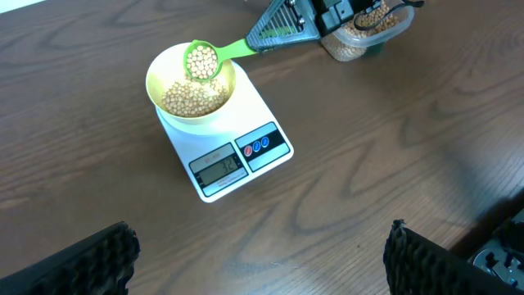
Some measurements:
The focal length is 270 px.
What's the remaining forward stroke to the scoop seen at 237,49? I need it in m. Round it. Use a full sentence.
For the fingertips to be even with the scoop seen at 237,49, the arm must advance 0.25 meters.
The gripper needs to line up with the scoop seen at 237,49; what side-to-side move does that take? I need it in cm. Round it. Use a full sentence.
Measured sideways from the fingers, the position of the scoop seen at 237,49 is 3 centimeters to the left.
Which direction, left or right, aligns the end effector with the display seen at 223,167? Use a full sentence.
With the gripper as reference, the display seen at 223,167 sits to the left.
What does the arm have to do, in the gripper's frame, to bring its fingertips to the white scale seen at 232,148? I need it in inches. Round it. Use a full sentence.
In the gripper's own frame, the offset from the fingertips to the white scale seen at 232,148 is 2 inches to the left, 4 inches down and 11 inches forward.
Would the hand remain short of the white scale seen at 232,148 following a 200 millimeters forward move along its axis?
Yes.
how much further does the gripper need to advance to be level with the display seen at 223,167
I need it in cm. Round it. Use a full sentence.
To be level with the display seen at 223,167, the gripper must still advance 25 centimeters.
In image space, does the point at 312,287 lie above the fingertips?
No.
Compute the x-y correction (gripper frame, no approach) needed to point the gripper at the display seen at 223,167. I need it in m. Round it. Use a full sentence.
To center the display seen at 223,167 on the tool axis, the gripper moves 0.06 meters to the left and 0.12 meters down.
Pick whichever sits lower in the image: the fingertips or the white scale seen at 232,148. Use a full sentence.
The fingertips are lower in the image.
